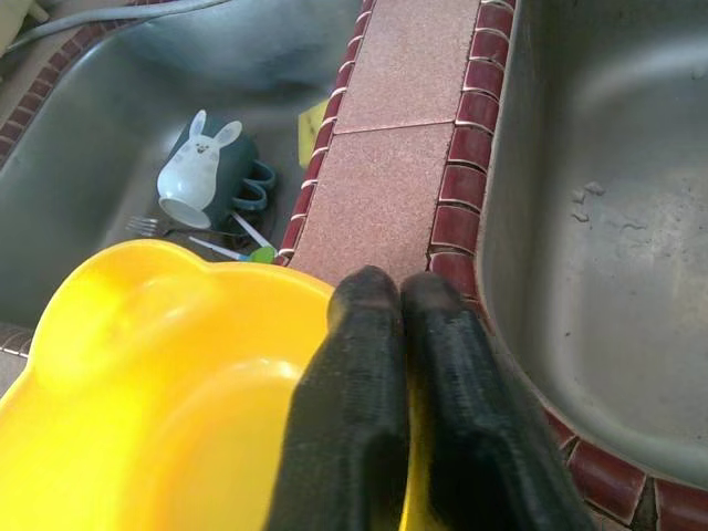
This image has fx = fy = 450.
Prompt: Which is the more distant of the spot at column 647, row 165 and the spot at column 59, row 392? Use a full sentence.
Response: In terms of distance to the camera, between the spot at column 647, row 165 and the spot at column 59, row 392 the larger belongs to the spot at column 647, row 165.

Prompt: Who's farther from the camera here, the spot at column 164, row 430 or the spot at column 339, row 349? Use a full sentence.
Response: In terms of distance to the camera, between the spot at column 164, row 430 and the spot at column 339, row 349 the larger belongs to the spot at column 164, row 430.

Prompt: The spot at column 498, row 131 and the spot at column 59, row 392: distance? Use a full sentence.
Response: The spot at column 498, row 131 and the spot at column 59, row 392 sit about 19.6 cm from each other.

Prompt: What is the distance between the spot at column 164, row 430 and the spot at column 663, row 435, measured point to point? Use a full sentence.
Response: In the real scene, the spot at column 164, row 430 and the spot at column 663, row 435 are separated by 25.7 cm, point to point.

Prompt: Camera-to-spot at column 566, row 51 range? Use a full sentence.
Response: The z-distance from the camera to the spot at column 566, row 51 is 30.9 cm.

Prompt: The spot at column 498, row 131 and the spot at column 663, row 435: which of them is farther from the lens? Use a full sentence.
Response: Of the spot at column 498, row 131 and the spot at column 663, row 435, the one farther from the camera is the spot at column 663, row 435.

